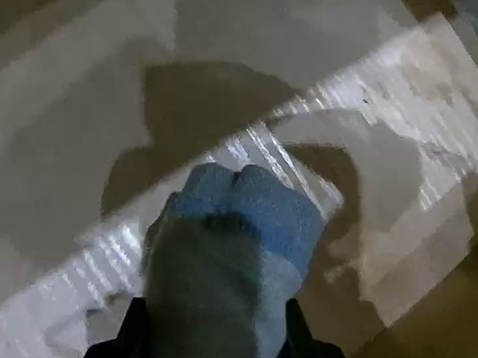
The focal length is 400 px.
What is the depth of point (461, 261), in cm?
16.3
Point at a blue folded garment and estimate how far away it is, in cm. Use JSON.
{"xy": [227, 272], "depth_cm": 8.6}
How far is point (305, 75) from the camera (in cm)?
16.2
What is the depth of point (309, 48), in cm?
16.3
